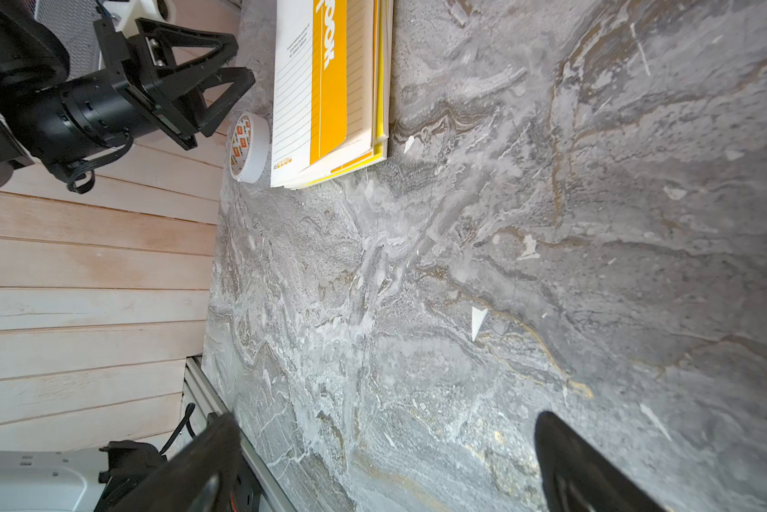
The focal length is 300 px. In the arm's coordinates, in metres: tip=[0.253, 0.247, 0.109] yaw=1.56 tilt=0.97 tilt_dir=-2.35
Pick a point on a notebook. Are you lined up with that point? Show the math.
Notebook: at (329, 112)
Going straight down, the gripper lands at: (524, 380)
Gap right in the image ~ -0.135 m
Gap up in the image ~ 0.185 m
Image right, in the arm's axes = (cos(yaw), sin(yaw)) = (cos(1.56), sin(1.56)) = (0.011, 1.000)
Image up, in the arm's axes = (-sin(yaw), cos(yaw)) = (-1.000, 0.011)
Move = gap right * image right + gap up * image up = -0.135 * (0.011, 1.000) + 0.185 * (-1.000, 0.011) = (-0.186, -0.133) m
New position = tip + move = (0.253, 0.247) + (-0.186, -0.133) = (0.067, 0.114) m
Length of the move = sqrt((-0.186)**2 + (-0.133)**2) = 0.229 m
Lined up (within 0.02 m)? 0.229 >= 0.02, so no
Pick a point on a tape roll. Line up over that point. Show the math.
Tape roll: at (250, 135)
Going straight down, the gripper lands at: (524, 380)
Gap right in the image ~ -0.350 m
Gap up in the image ~ 0.252 m
Image right, in the arm's axes = (cos(yaw), sin(yaw)) = (cos(1.56), sin(1.56)) = (0.011, 1.000)
Image up, in the arm's axes = (-sin(yaw), cos(yaw)) = (-1.000, 0.011)
Move = gap right * image right + gap up * image up = -0.350 * (0.011, 1.000) + 0.252 * (-1.000, 0.011) = (-0.256, -0.347) m
New position = tip + move = (0.253, 0.247) + (-0.256, -0.347) = (-0.003, -0.100) m
Length of the move = sqrt((-0.256)**2 + (-0.347)**2) = 0.431 m
Lined up to begin with (within 0.02 m)? 0.431 >= 0.02, so no
